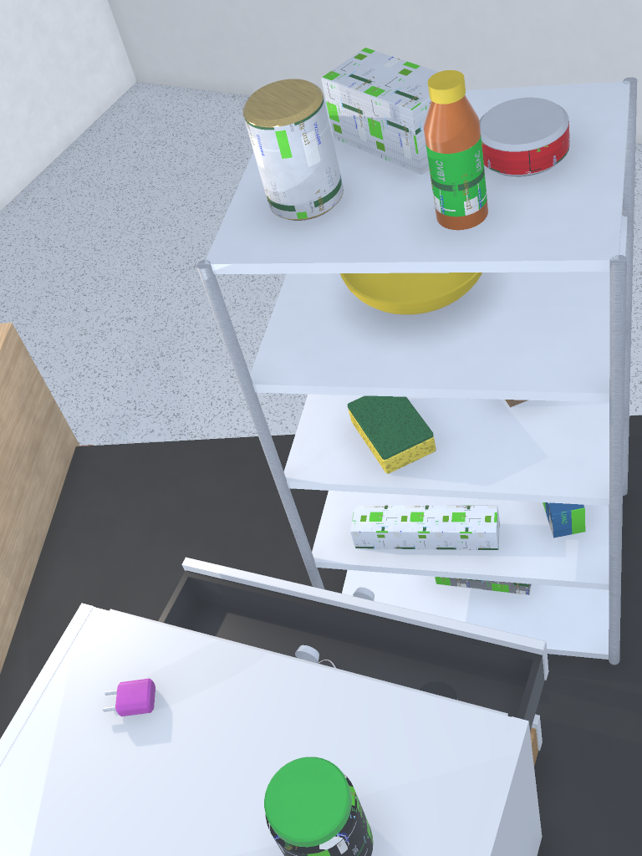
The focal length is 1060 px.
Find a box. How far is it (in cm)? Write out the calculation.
Location: (425, 527)
Endpoints: (351, 526), (499, 528)
Span in pixels = sqrt((499 - 351)^2 + (528 - 526)^2) = 148 px
True span: about 18.2 cm
Depth = focal length * true span / span in pixels = 1060 * 18.2 / 148 = 130.4 cm
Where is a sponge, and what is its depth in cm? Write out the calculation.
Location: (391, 430)
Endpoints: (366, 444), (416, 410)
Span in pixels = sqrt((416 - 366)^2 + (444 - 410)^2) = 60 px
True span: about 6.9 cm
Depth = focal length * true span / span in pixels = 1060 * 6.9 / 60 = 121.9 cm
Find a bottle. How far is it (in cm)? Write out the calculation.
Location: (455, 154)
Endpoints: (445, 70), (462, 229)
Span in pixels = sqrt((462 - 445)^2 + (229 - 70)^2) = 160 px
True span: about 14.0 cm
Depth = focal length * true span / span in pixels = 1060 * 14.0 / 160 = 92.8 cm
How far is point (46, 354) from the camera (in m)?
3.363
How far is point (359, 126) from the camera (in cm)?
104.3
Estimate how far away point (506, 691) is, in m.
1.242
